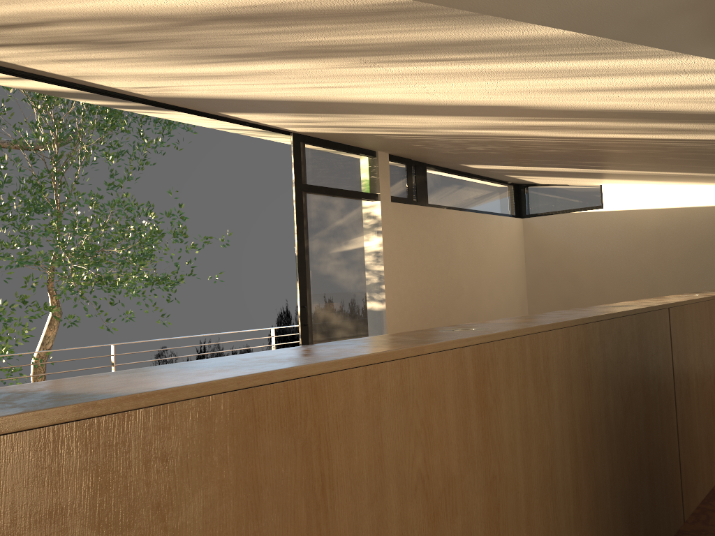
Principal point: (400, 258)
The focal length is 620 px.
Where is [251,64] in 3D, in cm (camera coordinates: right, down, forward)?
(-74, -97, 307)

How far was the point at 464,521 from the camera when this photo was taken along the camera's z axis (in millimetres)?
1405

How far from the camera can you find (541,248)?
8.22m

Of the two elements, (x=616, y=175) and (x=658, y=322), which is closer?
(x=658, y=322)

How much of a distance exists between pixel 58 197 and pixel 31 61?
521 cm

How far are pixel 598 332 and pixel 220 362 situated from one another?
4.53 feet

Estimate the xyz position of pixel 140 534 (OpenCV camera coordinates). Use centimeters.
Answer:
(-34, 37, 82)

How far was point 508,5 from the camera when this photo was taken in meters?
2.08

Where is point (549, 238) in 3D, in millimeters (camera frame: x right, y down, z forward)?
(1969, -270, 8144)

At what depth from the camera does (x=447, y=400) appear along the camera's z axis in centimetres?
139

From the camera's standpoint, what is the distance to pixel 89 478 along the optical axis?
771mm

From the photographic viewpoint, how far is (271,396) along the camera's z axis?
3.29 feet

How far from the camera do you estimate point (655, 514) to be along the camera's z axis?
244cm

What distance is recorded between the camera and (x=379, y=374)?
1.21 m

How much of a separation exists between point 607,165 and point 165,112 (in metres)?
3.94

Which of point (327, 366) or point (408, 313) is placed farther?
point (408, 313)

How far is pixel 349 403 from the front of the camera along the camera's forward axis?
1.14 meters

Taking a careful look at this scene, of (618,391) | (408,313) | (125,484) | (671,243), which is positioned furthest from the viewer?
(671,243)

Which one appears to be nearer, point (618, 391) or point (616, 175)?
point (618, 391)

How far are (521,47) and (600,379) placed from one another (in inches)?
52.3

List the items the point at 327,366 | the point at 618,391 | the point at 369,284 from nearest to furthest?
the point at 327,366, the point at 618,391, the point at 369,284

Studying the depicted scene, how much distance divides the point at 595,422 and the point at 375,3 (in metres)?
1.60

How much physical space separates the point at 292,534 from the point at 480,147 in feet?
15.2
